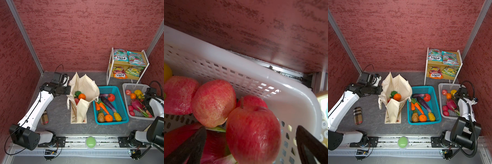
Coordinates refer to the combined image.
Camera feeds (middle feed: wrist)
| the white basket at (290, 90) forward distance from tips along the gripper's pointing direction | 28mm |
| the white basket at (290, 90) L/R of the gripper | Right |
